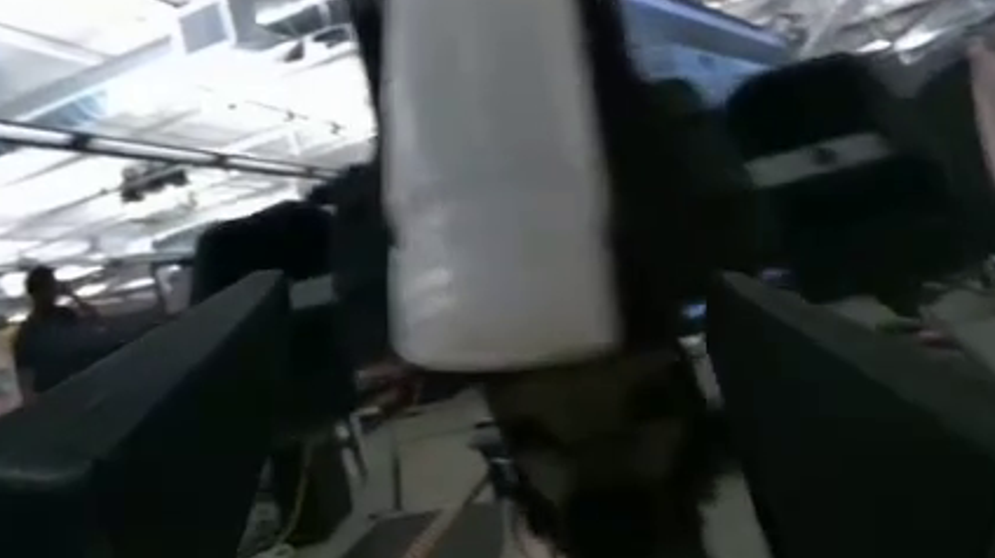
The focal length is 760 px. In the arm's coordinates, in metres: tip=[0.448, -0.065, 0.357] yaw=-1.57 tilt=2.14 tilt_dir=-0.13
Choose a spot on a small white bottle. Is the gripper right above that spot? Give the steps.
Small white bottle: at (496, 172)
Where the gripper would land: (501, 303)
Offset right in the picture ≈ 0.004 m
Offset up in the picture ≈ 0.005 m
Picture right, in the arm's axes = (cos(yaw), sin(yaw)) = (cos(-1.57), sin(-1.57)) = (0.001, -1.000)
Picture up, in the arm's axes = (-sin(yaw), cos(yaw)) = (1.000, 0.001)
Move = offset right × picture right + offset up × picture up = 0.004 × (0.001, -1.000) + 0.005 × (1.000, 0.001) = (0.005, -0.004) m
Target = tip + move = (0.448, -0.065) + (0.005, -0.004) = (0.453, -0.069) m
Distance to move = √(0.005² + (-0.004)²) = 0.006 m
Lined up (within 0.02 m)? 0.006 < 0.02, so yes
